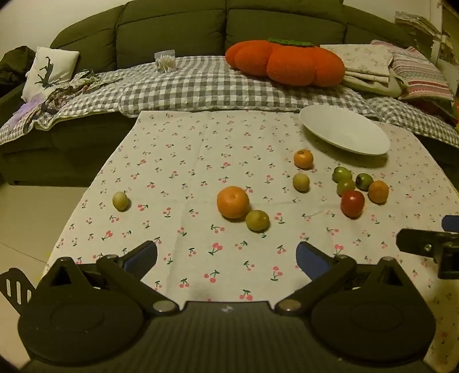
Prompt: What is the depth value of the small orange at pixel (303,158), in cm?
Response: 33.8

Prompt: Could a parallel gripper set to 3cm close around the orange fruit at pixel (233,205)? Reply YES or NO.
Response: NO

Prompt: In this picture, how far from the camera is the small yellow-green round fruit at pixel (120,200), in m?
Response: 0.285

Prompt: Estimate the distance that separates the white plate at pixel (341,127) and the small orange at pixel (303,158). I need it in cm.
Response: 21.0

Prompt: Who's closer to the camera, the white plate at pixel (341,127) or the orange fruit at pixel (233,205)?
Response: orange fruit

